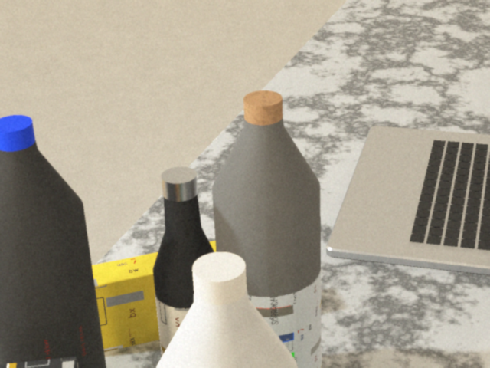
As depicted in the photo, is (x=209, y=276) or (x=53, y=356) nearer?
(x=209, y=276)

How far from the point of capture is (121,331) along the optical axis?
0.979 metres

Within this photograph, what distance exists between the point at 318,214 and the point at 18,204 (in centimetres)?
23.7

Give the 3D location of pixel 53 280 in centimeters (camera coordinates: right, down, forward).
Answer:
(-14.8, 7.5, 75.6)

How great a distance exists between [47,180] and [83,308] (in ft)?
0.374

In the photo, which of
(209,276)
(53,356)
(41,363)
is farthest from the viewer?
(53,356)

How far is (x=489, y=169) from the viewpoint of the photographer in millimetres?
1259

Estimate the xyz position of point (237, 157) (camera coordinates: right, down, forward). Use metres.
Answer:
(-0.006, -0.021, 0.764)

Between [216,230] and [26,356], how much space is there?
0.601ft

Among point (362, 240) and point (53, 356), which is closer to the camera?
point (53, 356)

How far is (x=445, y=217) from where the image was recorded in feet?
3.811

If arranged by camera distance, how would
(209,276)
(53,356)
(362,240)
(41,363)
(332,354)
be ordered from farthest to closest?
1. (362,240)
2. (332,354)
3. (53,356)
4. (41,363)
5. (209,276)

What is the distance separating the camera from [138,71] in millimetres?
3832

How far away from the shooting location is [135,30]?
424.7 cm

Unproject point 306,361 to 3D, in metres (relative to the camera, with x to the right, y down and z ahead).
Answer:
(0.053, 0.152, 0.838)

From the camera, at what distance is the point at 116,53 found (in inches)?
158.11

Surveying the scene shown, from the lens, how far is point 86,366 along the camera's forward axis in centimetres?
81.1

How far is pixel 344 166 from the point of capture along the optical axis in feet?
4.293

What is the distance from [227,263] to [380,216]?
0.637 metres

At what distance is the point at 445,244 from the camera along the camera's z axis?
110.7 cm

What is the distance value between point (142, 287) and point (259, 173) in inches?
10.27

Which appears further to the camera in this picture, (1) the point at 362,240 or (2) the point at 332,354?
(1) the point at 362,240

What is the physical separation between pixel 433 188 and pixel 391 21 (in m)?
0.647
